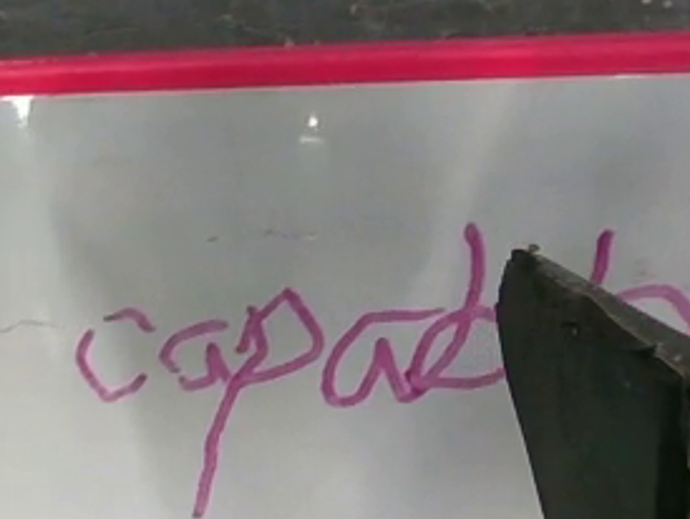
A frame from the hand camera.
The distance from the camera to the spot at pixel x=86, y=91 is 160 millimeters.
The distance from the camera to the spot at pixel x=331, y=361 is 197 millimeters.
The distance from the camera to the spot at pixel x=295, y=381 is 199 millimeters.
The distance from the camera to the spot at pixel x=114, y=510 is 215 millimeters.
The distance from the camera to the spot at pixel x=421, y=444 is 209 millimeters.
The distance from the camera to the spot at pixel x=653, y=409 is 104 millimeters.
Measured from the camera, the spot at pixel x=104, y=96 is 163 millimeters away.
